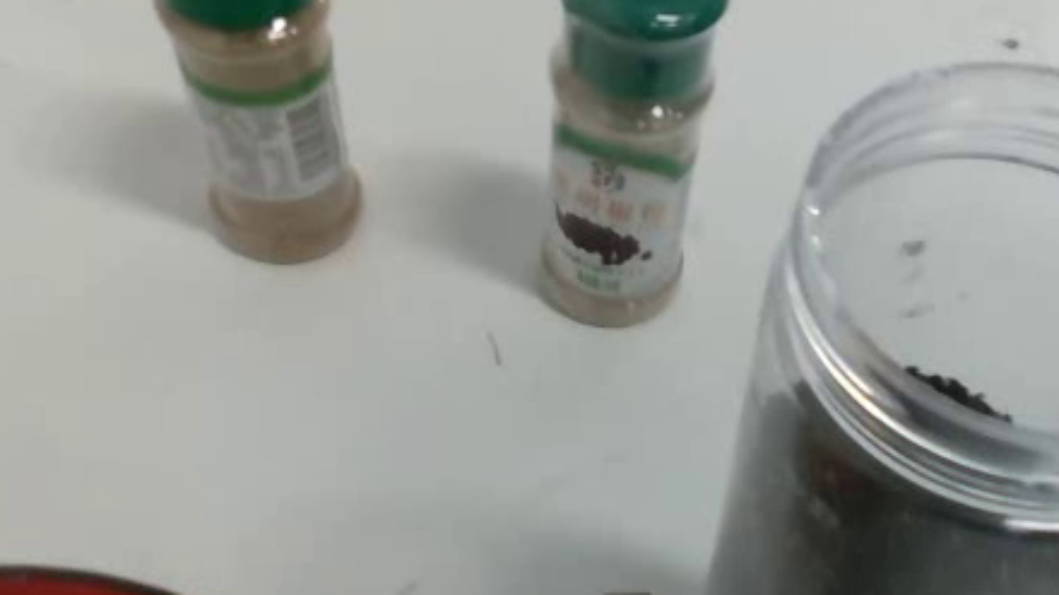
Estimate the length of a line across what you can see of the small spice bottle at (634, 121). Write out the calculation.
Actual size ≈ 3.2 cm
Endpoints: (558, 119), (697, 123)
Apparent size = √((697 - 558)² + (123 - 119)²) = 139 px
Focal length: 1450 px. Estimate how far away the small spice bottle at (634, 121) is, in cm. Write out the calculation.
Depth = focal length · actual size / apparent size = 1450 · 3.2 / 139 = 33.4 cm
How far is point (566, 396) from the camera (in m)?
0.375
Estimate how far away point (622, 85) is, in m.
0.319
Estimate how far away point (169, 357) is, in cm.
36.6
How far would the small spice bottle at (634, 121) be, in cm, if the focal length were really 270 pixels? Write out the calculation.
Depth = focal length · actual size / apparent size = 270 · 3.2 / 139 = 6.2 cm
